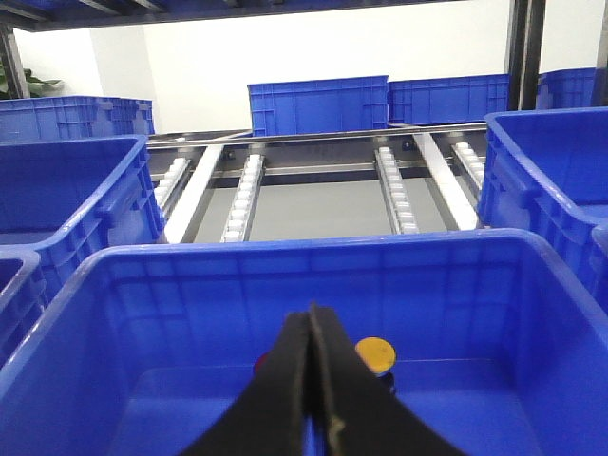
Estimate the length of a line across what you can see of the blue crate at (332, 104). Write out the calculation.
Physical span ≈ 42.5 cm
Edges: (250, 111), (386, 102)
Apparent span = √((386 - 250)² + (111 - 102)²) = 136 px
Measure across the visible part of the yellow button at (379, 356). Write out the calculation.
Physical span ≈ 3.6 cm
Edges: (365, 338), (389, 368)
Apparent span = √((389 - 365)² + (368 - 338)²) = 38 px
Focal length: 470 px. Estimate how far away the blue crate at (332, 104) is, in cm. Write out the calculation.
Depth = focal length × physical span / apparent span = 470 × 42.5 / 136 = 146.9 cm
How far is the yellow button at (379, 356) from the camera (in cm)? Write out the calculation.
Depth = focal length × physical span / apparent span = 470 × 3.6 / 38 = 44.5 cm
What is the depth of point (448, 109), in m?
1.816
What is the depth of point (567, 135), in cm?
73.9
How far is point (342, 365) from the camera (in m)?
0.086
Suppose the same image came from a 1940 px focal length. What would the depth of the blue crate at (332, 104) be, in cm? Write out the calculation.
Depth = focal length × physical span / apparent span = 1940 × 42.5 / 136 = 606.2 cm
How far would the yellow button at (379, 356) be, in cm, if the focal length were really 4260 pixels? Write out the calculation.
Depth = focal length × physical span / apparent span = 4260 × 3.6 / 38 = 403.6 cm
